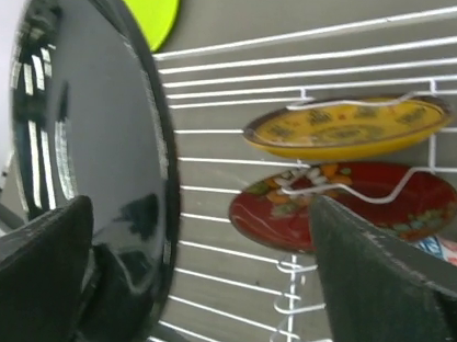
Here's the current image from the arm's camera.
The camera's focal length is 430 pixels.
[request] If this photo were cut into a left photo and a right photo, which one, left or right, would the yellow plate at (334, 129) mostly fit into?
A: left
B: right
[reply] B: right
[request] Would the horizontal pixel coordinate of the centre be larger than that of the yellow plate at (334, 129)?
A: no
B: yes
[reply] A: no
